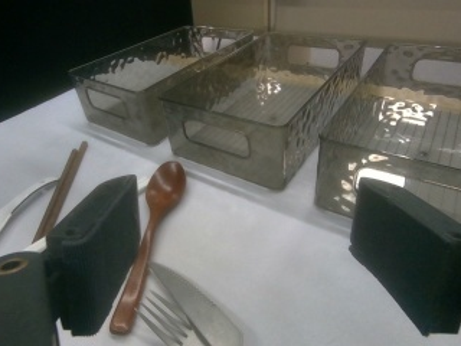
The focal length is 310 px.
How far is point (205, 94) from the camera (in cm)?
41.5
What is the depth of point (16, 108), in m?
0.595
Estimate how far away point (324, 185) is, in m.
0.275
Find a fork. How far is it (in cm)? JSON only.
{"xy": [176, 333], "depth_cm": 21.6}
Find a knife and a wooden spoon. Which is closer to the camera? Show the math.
Knife: at (216, 327), depth ≈ 20.9 cm
Wooden spoon: at (164, 189), depth ≈ 31.5 cm
Comparison: 20.9 < 31.5
Closer to the camera: knife
